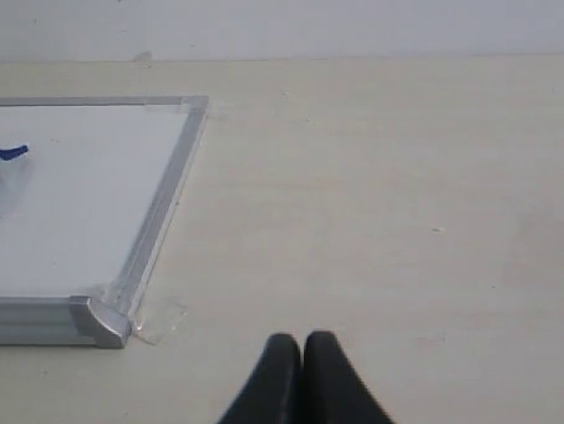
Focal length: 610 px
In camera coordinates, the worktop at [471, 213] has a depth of 41.5 centimetres.
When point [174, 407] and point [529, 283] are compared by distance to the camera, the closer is point [174, 407].
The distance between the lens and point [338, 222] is 41.9 centimetres.
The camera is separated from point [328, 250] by 39.7 centimetres.
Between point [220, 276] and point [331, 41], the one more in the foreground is point [220, 276].
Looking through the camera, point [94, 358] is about 33.8 centimetres away.
